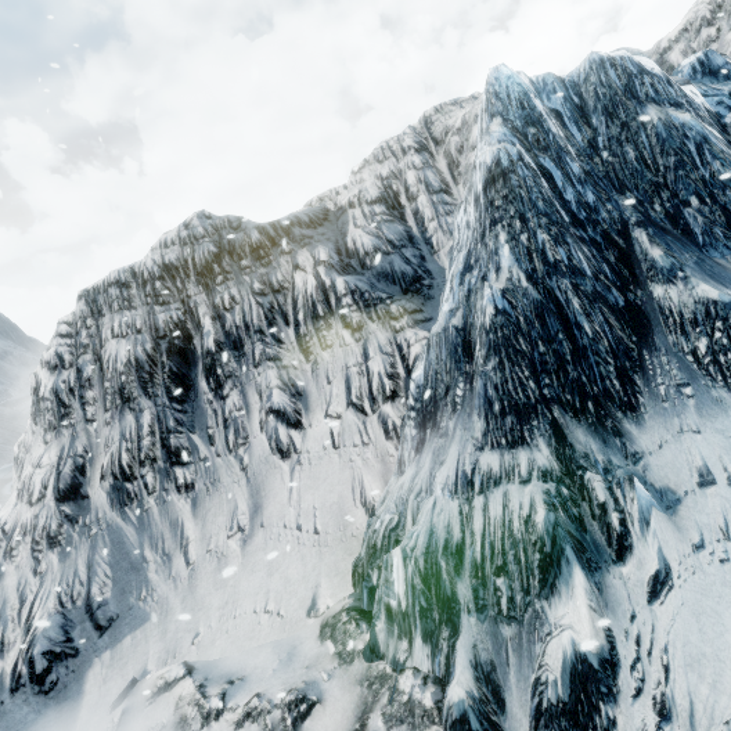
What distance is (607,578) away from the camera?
314 centimetres

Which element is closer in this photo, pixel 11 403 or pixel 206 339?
pixel 206 339

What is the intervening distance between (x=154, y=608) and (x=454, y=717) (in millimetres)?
4155

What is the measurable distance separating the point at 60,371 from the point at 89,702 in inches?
203

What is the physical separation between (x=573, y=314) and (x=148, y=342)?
256 inches

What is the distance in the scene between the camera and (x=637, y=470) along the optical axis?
11.9ft

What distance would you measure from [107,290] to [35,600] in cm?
512

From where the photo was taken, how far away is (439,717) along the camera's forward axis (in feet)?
9.40

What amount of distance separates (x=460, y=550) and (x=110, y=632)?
452cm

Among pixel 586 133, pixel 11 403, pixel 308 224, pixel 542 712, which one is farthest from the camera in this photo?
pixel 11 403

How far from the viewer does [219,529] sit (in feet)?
19.5

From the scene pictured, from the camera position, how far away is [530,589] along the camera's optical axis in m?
3.21

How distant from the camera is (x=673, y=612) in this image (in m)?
2.81

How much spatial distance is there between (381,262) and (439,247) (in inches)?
47.4

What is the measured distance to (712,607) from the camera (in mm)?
2709

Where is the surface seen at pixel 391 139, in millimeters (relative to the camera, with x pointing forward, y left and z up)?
(10500, -554, 5125)

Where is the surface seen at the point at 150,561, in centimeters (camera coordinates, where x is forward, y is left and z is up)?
(578, 295, -268)

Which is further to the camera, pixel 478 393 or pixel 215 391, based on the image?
pixel 215 391

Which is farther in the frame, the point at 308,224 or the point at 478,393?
the point at 308,224

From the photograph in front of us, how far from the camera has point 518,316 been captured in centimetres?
460

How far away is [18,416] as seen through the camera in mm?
31801

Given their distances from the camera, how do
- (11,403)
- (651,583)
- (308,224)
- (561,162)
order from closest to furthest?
(651,583) → (561,162) → (308,224) → (11,403)

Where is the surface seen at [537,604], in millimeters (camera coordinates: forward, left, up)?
(3137, -1239, -1730)
